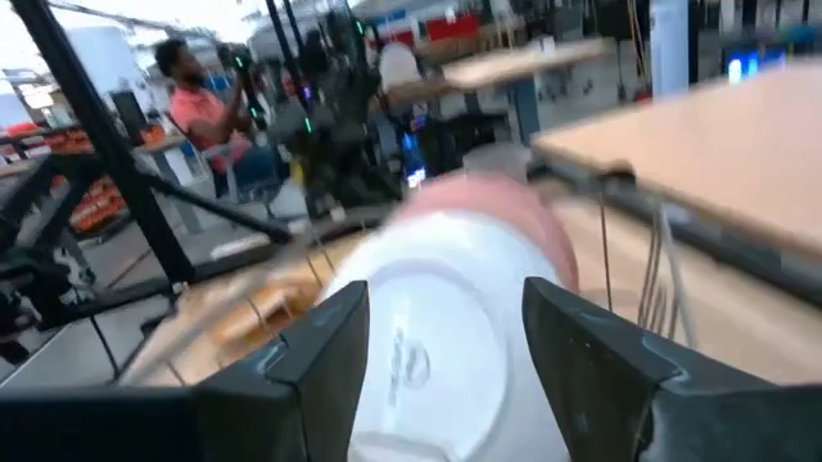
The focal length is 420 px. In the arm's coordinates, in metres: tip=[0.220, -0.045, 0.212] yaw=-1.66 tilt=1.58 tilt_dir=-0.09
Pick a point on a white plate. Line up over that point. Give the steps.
White plate: pixel (437, 308)
Spot straight below the gripper: below the picture
Offset right in the picture ≈ -0.016 m
Offset up in the picture ≈ 0.157 m
Picture right, in the arm's axes = (cos(yaw), sin(yaw)) = (cos(-1.66), sin(-1.66)) = (-0.089, -0.996)
Picture up, in the arm's axes = (-sin(yaw), cos(yaw)) = (0.996, -0.089)
Move = offset right × picture right + offset up × picture up = -0.016 × (-0.089, -0.996) + 0.157 × (0.996, -0.089) = (0.158, 0.002) m
Goal = tip + move = (0.220, -0.045) + (0.158, 0.002) = (0.378, -0.043) m
Length of the move = √(0.158² + 0.002²) = 0.158 m
Already lined up (within 0.02 m)? 0.158 ≥ 0.02, so no
